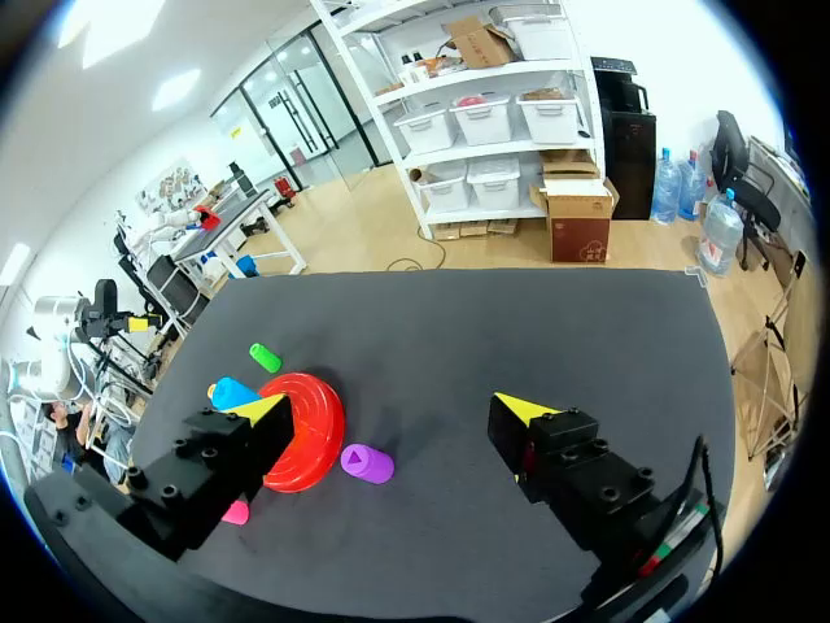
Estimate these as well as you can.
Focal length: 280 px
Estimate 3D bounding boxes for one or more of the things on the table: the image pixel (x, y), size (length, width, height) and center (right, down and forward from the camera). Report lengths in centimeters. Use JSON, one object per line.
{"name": "purple cup", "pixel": [361, 461], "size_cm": [3.5, 3.3, 5.3], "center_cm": [-4.1, 15.3, 23.8]}

